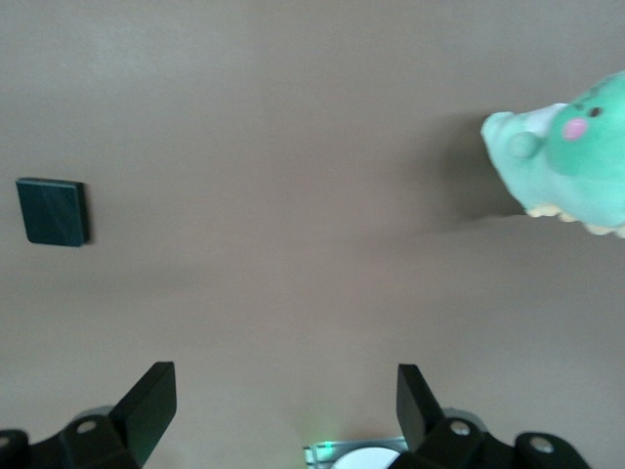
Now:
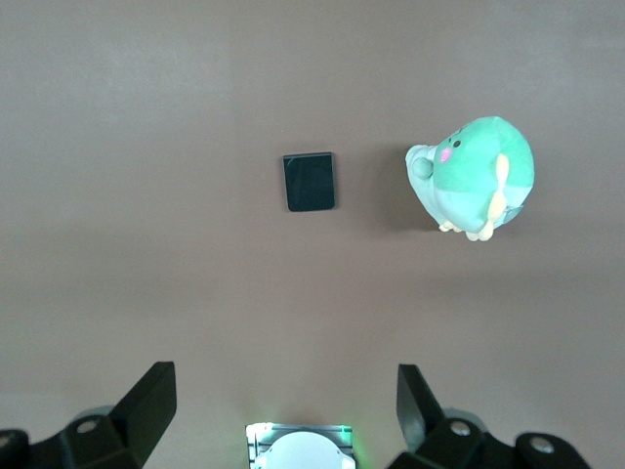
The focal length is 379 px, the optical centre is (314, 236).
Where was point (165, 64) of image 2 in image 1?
[166, 38]
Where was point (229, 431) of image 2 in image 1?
[285, 452]
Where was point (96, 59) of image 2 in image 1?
[74, 39]
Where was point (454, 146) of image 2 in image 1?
[590, 115]
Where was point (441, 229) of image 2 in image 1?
[531, 213]
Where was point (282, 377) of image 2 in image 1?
[342, 393]
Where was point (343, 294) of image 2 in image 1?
[408, 298]
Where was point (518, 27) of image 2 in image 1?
out of view
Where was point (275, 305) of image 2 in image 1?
[329, 317]
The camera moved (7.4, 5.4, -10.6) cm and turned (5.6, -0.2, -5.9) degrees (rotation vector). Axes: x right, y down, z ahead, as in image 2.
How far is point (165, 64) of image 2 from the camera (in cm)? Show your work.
Match in image 1: (166, 38)
Lens distortion: small
With the camera's turn undone = (166, 38) rotated by (-5.6, 0.2, 5.9) degrees = (193, 70)
Parallax in x = 193 − 165 = 28 px
Pixels from centre = 193 − 314 = -121 px
Depth = (focal length × move right − pixels from centre × move ahead) ÷ parallax = (379 × 7.4 − (-121) × (-10.6)) ÷ 28 = (2804.6 − 1282.6) ÷ 28 = 1522 ÷ 28 = 54.4 cm
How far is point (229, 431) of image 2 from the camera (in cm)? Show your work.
Match in image 1: (285, 452)
Lens distortion: small
With the camera's turn undone = (285, 452) rotated by (-5.6, 0.2, 5.9) degrees = (259, 500)
Parallax in y = 500 − 431 = 69 px
Pixels from centre = 500 − 236 = 264 px
Depth = (focal length × move down − pixels from centre × move ahead) ÷ parallax = (379 × 5.4 − 264 × (-10.6)) ÷ 69 = (2046.6 − (-2798.4)) ÷ 69 = 4845 ÷ 69 = 70.2 cm
